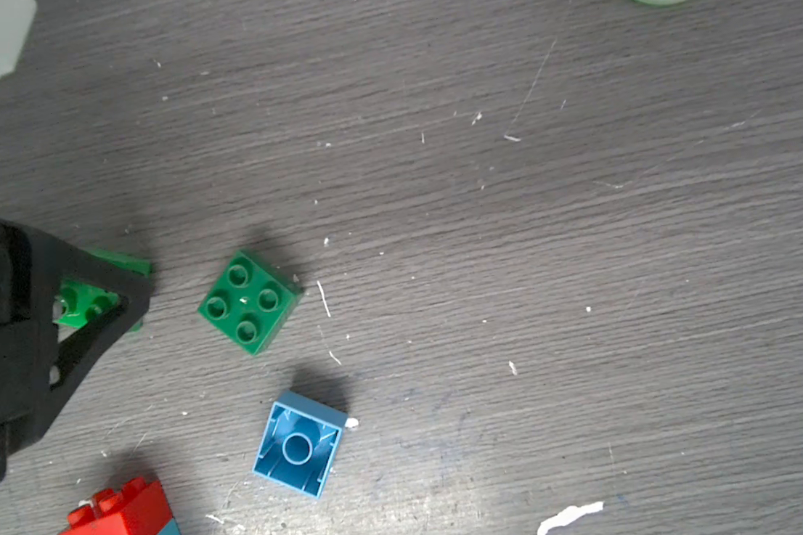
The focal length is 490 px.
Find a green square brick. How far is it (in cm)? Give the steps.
Position in the image: (250, 298)
Edges: (226, 335), (271, 270)
Size in pixels = √((271 - 226)² + (335 - 270)²) = 79 px
True size ≈ 3.3 cm
Depth = focal length · true size / size in pixels = 490 · 3.3 / 79 = 20.5 cm
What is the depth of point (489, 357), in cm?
22.7
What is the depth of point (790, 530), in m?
0.226
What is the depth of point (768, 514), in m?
0.226
